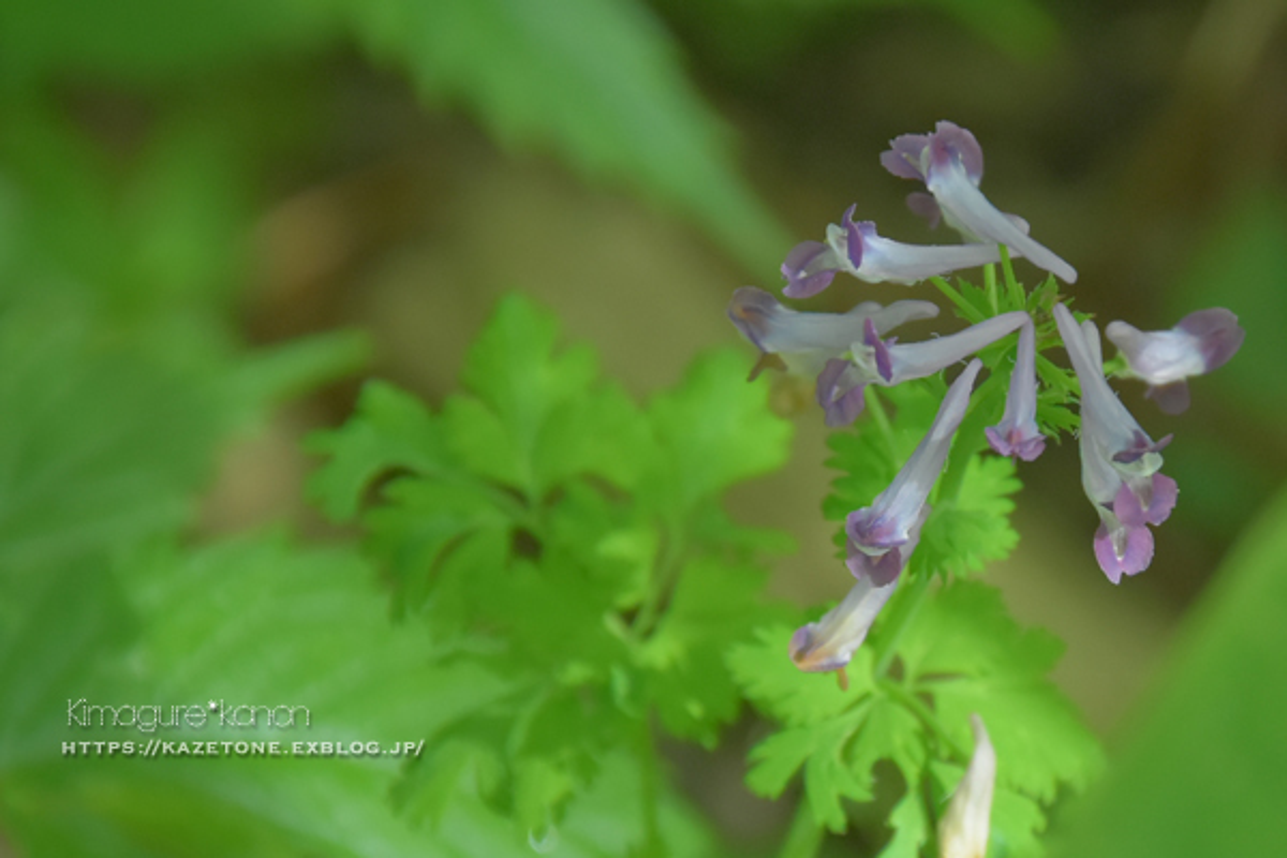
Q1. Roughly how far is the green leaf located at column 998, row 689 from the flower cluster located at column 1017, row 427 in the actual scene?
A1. The distance is about 0.036 metres.

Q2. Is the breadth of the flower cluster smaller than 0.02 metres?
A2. no

